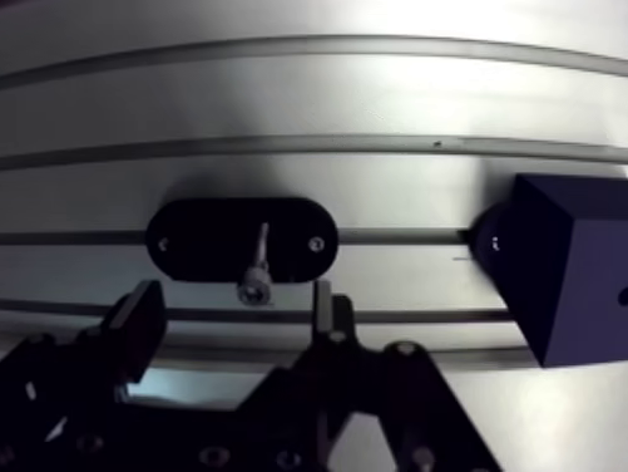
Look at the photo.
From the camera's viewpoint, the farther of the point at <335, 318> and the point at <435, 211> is the point at <435, 211>.
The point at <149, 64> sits 23 cm from the camera.
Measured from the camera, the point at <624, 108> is 22 cm away.
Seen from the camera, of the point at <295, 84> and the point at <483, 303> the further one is the point at <483, 303>.
